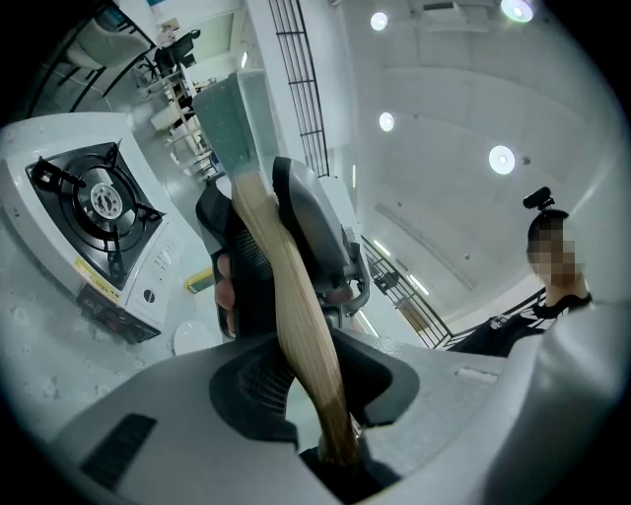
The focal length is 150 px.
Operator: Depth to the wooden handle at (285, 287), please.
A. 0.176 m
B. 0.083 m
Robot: B.
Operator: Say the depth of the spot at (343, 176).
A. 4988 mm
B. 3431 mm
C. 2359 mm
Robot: A.
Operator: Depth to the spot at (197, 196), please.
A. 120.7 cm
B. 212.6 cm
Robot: B.
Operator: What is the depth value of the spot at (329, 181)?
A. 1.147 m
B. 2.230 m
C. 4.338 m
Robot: C.
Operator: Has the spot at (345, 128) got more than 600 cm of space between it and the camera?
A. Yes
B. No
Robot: B.
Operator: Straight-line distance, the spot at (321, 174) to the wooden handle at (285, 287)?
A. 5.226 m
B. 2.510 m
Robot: A.
